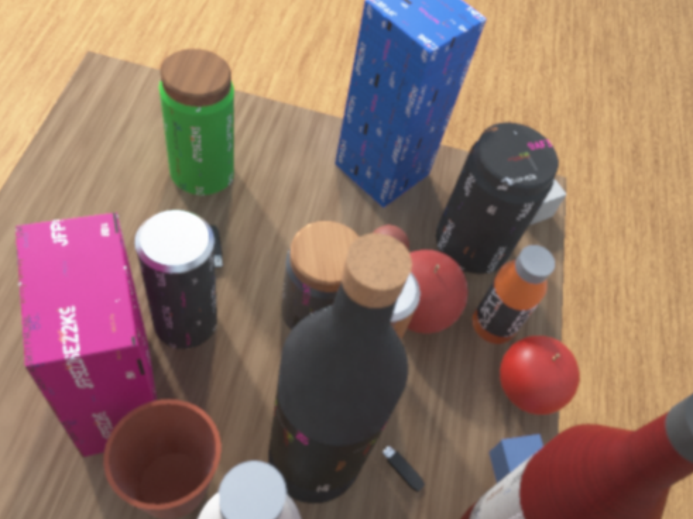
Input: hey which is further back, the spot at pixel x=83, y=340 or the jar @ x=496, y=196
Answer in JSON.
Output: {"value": "jar @ x=496, y=196"}
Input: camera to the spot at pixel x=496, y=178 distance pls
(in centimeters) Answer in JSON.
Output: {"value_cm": 56.5}
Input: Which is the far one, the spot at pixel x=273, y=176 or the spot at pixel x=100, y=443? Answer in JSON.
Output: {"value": "spot at pixel x=273, y=176"}
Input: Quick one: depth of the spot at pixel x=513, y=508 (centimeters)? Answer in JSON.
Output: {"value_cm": 42.2}
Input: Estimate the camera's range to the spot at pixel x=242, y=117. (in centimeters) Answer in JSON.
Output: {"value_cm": 74.6}
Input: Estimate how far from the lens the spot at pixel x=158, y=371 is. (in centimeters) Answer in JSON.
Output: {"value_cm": 58.6}
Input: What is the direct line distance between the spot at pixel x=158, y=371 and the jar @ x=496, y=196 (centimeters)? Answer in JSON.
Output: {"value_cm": 31.7}
